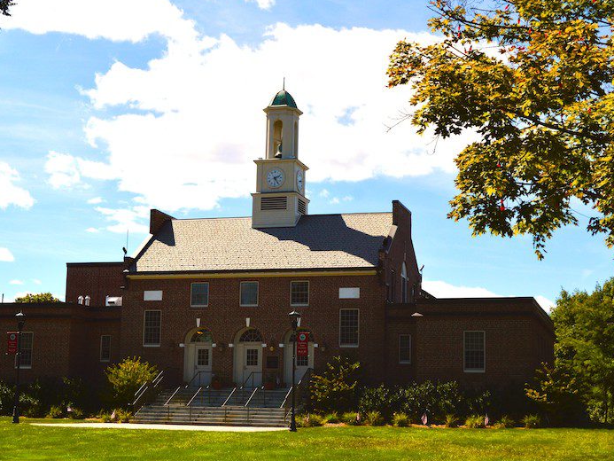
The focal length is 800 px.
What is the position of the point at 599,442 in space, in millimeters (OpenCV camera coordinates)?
(10333, 7500, 28189)

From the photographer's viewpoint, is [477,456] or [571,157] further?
[477,456]

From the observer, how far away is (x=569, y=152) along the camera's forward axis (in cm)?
1821

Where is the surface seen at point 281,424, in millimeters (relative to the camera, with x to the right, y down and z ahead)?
(-1158, 8737, 36315)

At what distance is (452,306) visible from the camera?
39.4 m

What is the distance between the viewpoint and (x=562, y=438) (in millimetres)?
29492

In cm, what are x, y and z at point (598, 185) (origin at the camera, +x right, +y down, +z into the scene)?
(650, -100, 1776)

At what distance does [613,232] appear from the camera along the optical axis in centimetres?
2048

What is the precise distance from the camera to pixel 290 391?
4053 cm

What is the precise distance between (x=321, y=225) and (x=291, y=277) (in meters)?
4.59

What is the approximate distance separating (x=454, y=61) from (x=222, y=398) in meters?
27.0

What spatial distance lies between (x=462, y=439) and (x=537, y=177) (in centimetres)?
1327

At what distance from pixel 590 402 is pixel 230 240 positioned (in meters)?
31.3

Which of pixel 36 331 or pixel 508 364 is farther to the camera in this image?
pixel 36 331

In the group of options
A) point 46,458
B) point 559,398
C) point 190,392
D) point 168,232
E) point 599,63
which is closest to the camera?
point 599,63

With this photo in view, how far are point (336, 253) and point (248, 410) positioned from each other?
11.0 m

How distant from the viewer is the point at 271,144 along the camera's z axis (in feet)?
165

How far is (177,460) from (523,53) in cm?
1489

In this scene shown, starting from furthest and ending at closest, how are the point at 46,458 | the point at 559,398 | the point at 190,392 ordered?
the point at 190,392, the point at 559,398, the point at 46,458

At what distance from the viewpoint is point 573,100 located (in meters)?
18.0

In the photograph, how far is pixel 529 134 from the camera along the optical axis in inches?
694

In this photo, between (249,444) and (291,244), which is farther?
(291,244)

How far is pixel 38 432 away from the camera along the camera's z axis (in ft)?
103
